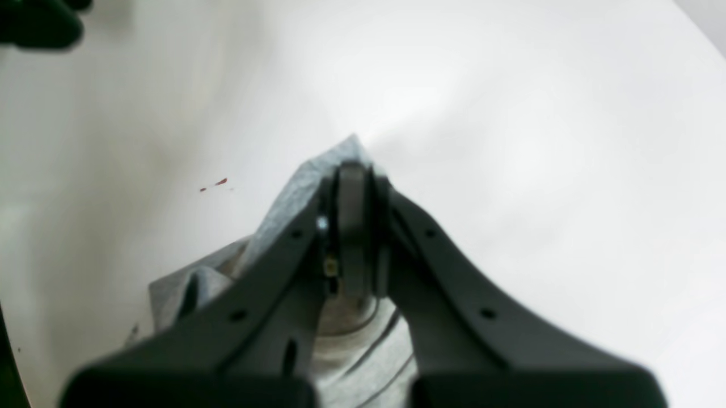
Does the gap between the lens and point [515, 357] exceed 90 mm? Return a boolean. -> false
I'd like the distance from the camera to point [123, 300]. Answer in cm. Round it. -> Approximately 24 cm.
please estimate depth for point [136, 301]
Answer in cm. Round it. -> It's 24 cm away.
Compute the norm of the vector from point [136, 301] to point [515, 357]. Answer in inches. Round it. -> Best guess: 11 in.
